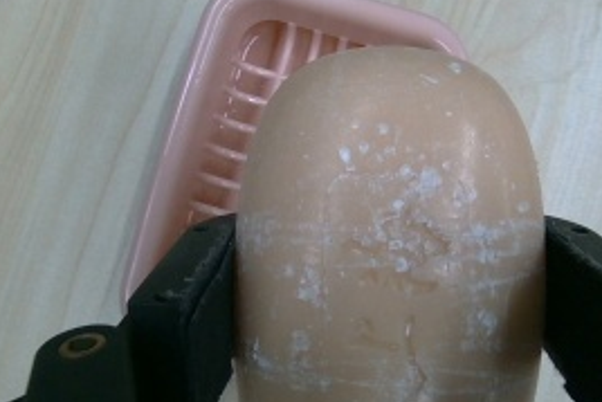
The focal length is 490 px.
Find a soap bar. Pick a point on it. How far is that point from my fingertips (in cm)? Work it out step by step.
Where the fingertips would meet: at (383, 250), depth ≈ 11.4 cm
Soap bar: at (389, 227), depth ≈ 7.6 cm
Forward = object depth - fingertip depth = 7.6 - 11.4 = -3.8 cm
Right of the fingertips ≈ -0.2 cm
Down from the fingertips ≈ -0.6 cm
Distance = √(forward² + right² + down²) = √((-3.8)² + (-0.2)² + (-0.6)²) = 3.9 cm
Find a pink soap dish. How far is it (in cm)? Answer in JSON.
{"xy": [279, 21], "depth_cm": 16.3}
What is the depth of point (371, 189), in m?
0.077
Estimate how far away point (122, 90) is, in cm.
17.8
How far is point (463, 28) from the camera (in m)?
0.179
